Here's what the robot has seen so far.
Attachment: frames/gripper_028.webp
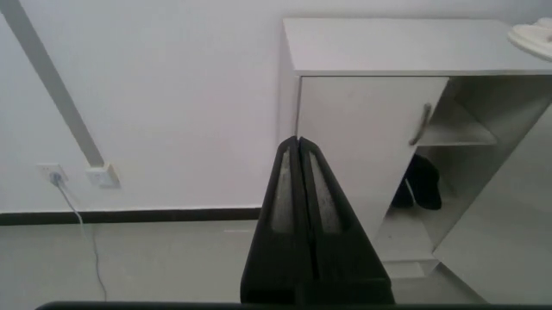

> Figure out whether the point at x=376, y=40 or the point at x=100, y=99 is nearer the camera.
The point at x=376, y=40.
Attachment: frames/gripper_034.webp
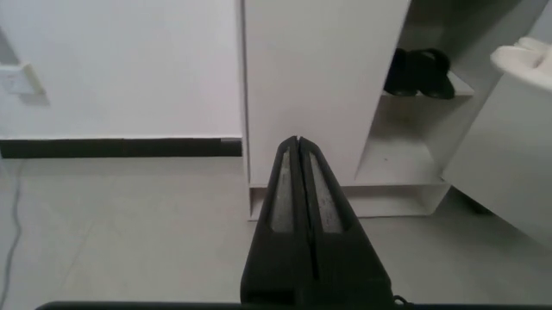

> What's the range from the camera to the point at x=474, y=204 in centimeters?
93.3 cm.
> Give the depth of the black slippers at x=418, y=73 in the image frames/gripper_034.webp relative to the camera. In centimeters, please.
70.6 cm.
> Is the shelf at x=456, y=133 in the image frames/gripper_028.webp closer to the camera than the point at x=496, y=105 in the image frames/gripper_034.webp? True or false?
False.
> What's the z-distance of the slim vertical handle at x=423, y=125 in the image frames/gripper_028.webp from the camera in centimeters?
56.9 cm.
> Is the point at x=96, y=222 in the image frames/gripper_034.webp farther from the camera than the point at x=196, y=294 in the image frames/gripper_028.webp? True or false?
False.
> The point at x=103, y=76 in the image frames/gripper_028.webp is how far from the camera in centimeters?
79.5 cm.
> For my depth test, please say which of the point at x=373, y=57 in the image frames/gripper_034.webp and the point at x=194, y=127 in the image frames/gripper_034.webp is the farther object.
The point at x=194, y=127 in the image frames/gripper_034.webp.
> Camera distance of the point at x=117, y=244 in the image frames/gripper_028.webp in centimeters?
117.2 cm.
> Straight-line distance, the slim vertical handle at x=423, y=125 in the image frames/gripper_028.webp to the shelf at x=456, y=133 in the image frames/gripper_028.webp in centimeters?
25.7 cm.
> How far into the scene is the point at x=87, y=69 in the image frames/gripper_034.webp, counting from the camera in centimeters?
81.5 cm.
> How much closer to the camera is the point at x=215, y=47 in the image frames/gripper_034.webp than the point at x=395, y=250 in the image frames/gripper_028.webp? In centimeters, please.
23.5 cm.
